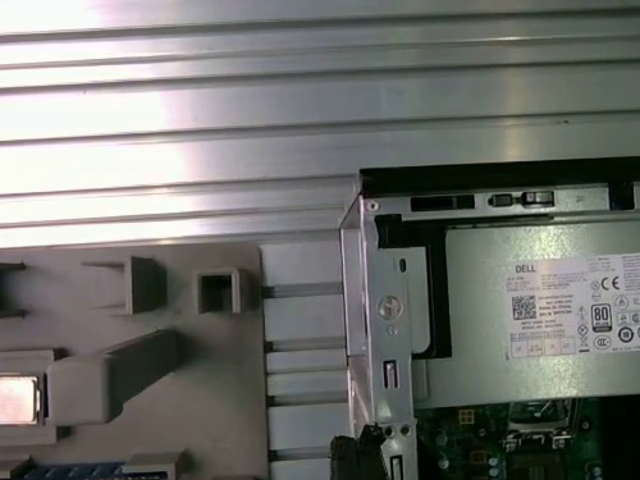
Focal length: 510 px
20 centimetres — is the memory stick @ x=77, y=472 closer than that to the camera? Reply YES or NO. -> NO.
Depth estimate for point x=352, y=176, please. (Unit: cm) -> 38.2 centimetres.
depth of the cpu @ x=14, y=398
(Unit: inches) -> 13.7 inches.
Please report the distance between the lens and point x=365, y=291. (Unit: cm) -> 20.6 centimetres.
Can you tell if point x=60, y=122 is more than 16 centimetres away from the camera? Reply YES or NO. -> YES.
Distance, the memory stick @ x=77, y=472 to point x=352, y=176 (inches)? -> 11.3 inches.
